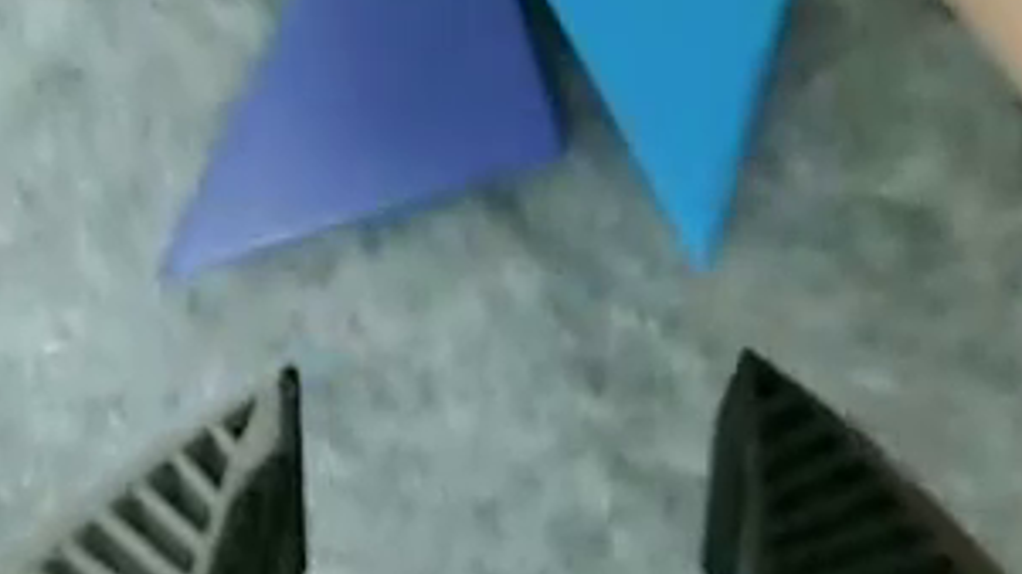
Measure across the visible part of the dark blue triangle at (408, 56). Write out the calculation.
True size ≈ 3.1 cm
Edge pixels: (288, 0), (558, 127)
Apparent size = √((558 - 288)² + (127 - 0)²) = 298 px
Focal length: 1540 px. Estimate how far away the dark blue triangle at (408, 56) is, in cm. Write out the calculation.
Depth = focal length × true size / apparent size = 1540 × 3.1 / 298 = 16.0 cm
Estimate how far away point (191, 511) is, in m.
0.103
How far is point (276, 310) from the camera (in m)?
0.169
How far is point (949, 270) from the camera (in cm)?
16.3
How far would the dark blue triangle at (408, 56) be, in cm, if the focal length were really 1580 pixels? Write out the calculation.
Depth = focal length × true size / apparent size = 1580 × 3.1 / 298 = 16.4 cm
